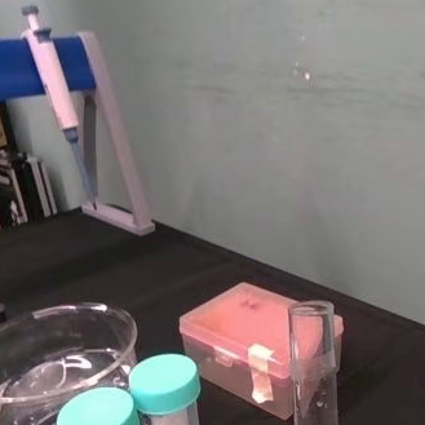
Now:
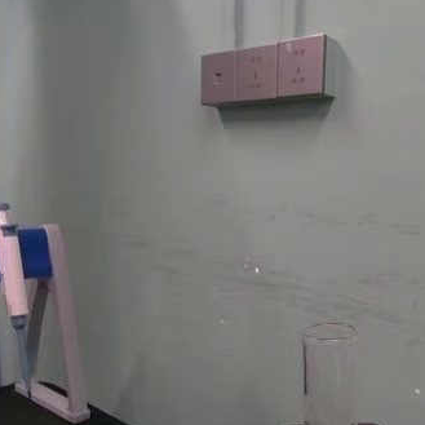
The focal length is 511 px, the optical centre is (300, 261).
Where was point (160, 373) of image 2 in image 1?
[218, 198]
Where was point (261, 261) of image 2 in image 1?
[311, 65]
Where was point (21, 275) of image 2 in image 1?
[64, 85]
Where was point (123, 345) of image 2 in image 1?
[179, 174]
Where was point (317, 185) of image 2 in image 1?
out of view
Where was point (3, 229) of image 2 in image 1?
[36, 35]
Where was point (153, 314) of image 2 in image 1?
[204, 138]
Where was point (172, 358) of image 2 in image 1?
[228, 181]
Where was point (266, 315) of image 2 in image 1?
[320, 125]
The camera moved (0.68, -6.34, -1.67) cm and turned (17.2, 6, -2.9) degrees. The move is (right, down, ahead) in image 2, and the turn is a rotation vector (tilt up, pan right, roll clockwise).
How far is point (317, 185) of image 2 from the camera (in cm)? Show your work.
Match in image 1: out of view, so can't triangulate
Depth: about 83.3 cm
